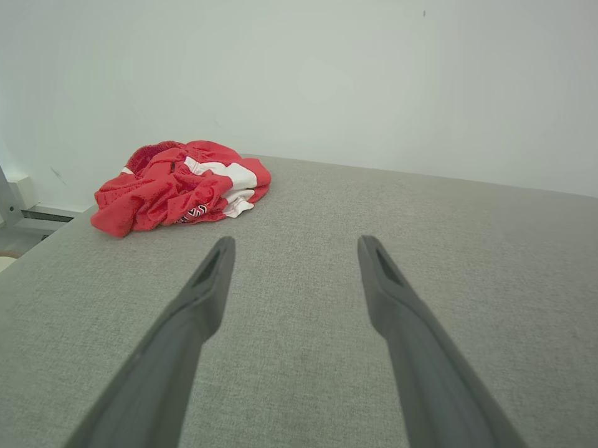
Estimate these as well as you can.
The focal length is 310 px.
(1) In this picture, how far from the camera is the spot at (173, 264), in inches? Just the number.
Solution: 10.7
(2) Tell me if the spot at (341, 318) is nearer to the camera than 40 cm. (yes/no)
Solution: Yes.
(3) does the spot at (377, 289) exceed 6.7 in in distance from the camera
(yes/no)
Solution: No.
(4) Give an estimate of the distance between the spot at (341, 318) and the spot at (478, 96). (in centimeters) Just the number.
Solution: 58.2
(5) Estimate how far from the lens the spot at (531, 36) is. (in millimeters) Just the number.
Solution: 539
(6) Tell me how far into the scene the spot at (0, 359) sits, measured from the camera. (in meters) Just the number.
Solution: 0.198
